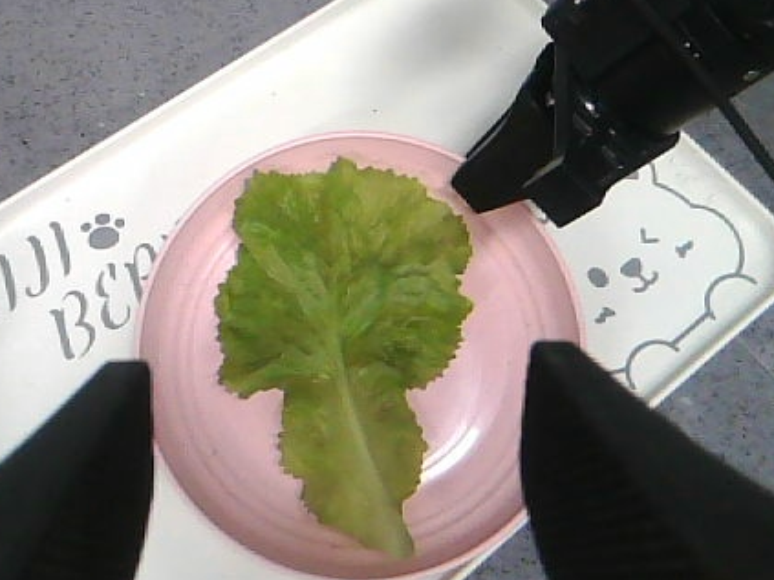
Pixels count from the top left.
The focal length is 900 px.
The end-effector-frame vertical offset from the gripper line to the pink plate comes out to 18.7 centimeters down.
The TCP must translate sideways to align with the tray, by 14.8 centimeters left.
In the gripper's forward direction, the gap from the tips to the tray measures 28.0 centimeters.
To line up with the pink plate, the gripper must shift left.
Along where the gripper points, the separation between its tips and the pink plate is 23.9 centimeters.
